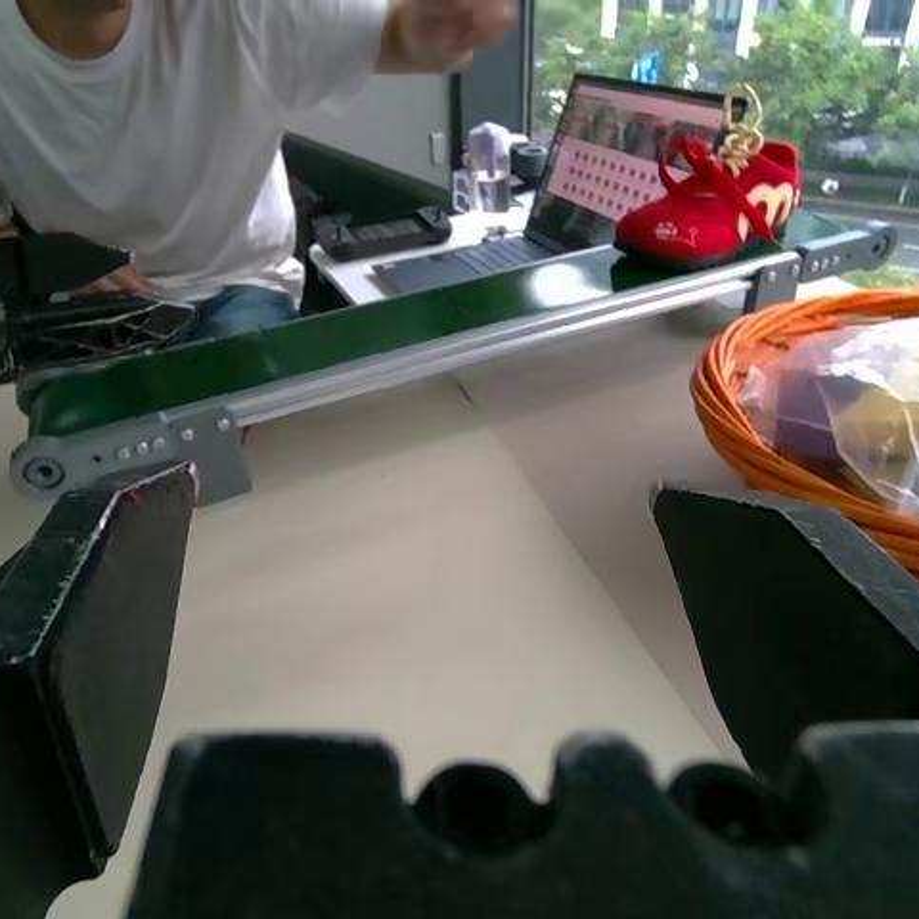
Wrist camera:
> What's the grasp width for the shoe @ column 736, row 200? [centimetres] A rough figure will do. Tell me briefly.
roughly 10 cm
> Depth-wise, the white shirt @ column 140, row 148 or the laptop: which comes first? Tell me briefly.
the laptop
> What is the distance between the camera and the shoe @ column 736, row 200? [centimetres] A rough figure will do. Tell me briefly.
The depth is 48 cm.
